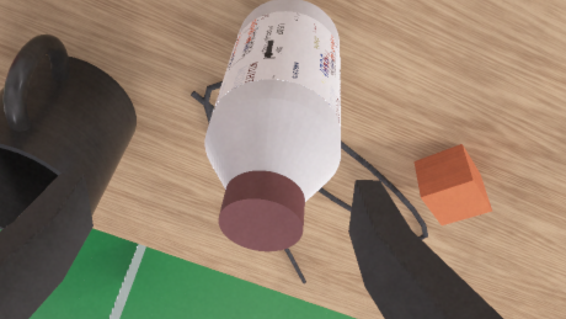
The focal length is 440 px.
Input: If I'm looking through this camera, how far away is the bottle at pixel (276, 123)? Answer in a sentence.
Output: It's roughly 16.1 centimetres from the lens.
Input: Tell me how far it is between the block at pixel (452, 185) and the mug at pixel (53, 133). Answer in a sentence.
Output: The distance is about 22.3 centimetres.
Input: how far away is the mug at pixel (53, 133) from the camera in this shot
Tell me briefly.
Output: Roughly 22.0 centimetres from the viewpoint.
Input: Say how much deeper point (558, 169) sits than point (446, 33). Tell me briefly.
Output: Looks like 5.9 centimetres.
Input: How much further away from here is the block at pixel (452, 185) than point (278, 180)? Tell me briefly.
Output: Approximately 11.3 centimetres.
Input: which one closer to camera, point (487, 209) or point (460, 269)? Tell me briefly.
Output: Should be point (487, 209).
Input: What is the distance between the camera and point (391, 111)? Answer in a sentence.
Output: The camera is 26.9 centimetres from point (391, 111).
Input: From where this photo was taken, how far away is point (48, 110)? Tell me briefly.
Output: Depth: 22.7 centimetres.
